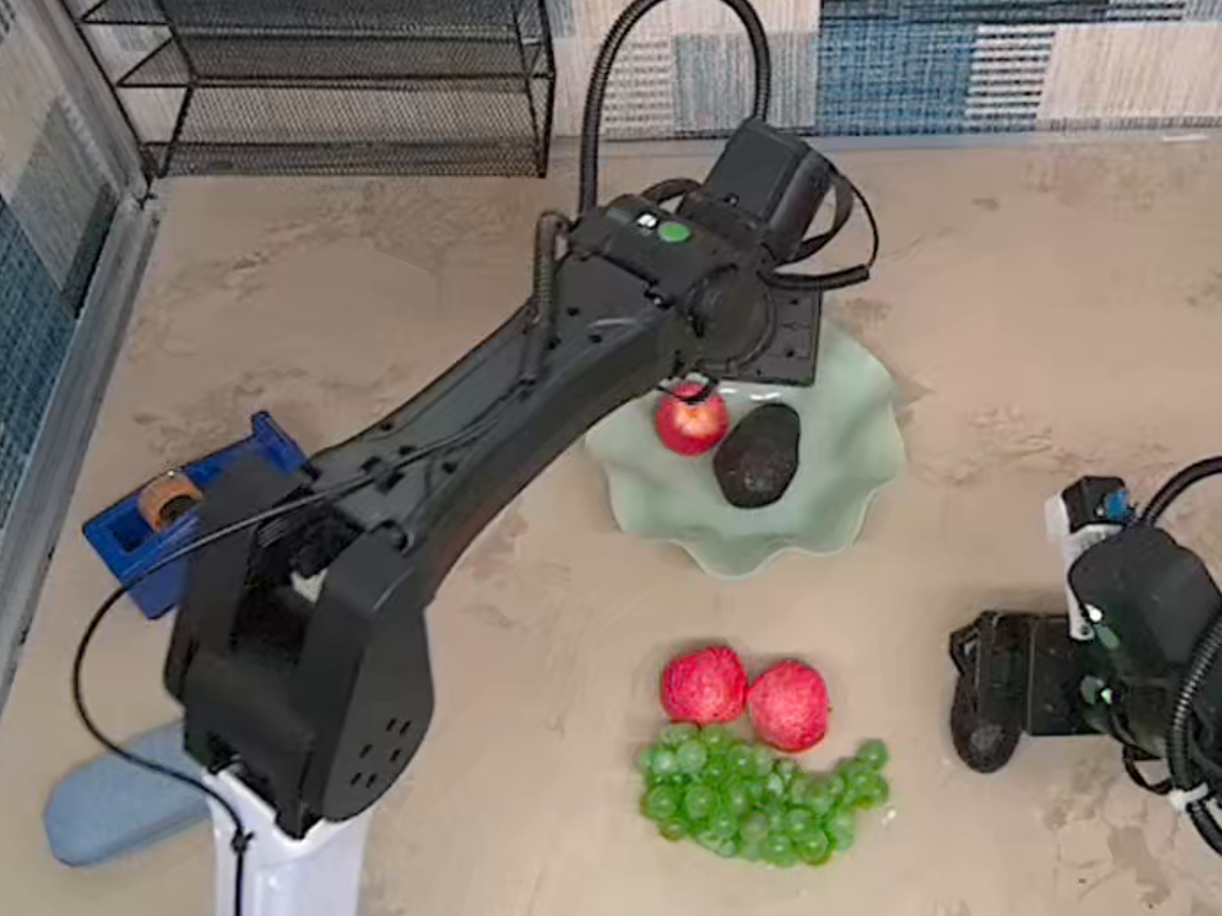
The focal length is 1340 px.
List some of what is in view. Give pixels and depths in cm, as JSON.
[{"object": "green fake grape bunch", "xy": [717, 786], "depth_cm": 82.7}]
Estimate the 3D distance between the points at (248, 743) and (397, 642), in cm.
7.7
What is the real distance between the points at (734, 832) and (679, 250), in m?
0.389
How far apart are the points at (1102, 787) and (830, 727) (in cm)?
17.9
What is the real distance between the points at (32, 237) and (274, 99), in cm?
23.3
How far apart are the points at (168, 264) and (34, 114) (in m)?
0.163
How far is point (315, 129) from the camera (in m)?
1.250
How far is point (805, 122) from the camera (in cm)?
126.4
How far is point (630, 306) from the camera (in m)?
0.608
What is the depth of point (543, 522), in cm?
98.9
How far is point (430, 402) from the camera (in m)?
0.557
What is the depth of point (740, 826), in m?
0.809
